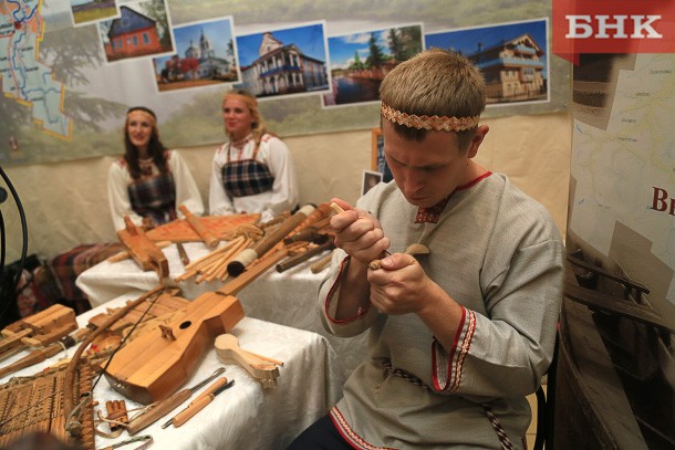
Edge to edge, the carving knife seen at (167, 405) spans 0.9 inches.
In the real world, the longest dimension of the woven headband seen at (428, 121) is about 5.8 inches.
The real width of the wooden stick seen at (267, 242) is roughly 1.3 inches.
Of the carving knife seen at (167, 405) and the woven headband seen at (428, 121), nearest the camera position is the woven headband.
